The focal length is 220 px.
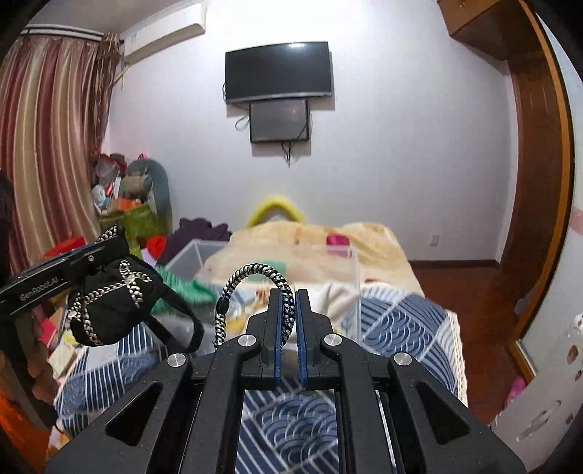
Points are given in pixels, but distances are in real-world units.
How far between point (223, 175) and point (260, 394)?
5.233 feet

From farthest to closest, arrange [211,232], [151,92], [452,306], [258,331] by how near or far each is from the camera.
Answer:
[151,92]
[452,306]
[211,232]
[258,331]

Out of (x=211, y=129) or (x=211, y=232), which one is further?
(x=211, y=129)

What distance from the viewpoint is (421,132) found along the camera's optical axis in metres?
1.25

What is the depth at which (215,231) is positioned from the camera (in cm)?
94.6

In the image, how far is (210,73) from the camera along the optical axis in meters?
1.27

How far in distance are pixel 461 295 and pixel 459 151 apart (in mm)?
1097

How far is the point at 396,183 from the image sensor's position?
143.0 cm

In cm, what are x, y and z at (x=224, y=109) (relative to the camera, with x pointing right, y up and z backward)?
(-43.8, 95.5, -138.3)

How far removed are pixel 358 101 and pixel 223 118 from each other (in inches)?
37.64

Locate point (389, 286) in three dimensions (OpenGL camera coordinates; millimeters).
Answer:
(158, -66, -312)

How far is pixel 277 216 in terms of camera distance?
5.397 feet

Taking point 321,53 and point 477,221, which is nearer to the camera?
point 321,53

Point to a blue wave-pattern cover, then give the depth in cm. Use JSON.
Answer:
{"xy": [401, 321], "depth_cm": 23.8}

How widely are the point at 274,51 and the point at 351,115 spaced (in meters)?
0.70

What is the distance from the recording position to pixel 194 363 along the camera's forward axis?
2.79 inches

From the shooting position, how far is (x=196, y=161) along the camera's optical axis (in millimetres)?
1561

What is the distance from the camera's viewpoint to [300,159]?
1468mm

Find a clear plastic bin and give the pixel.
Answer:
(343,277)
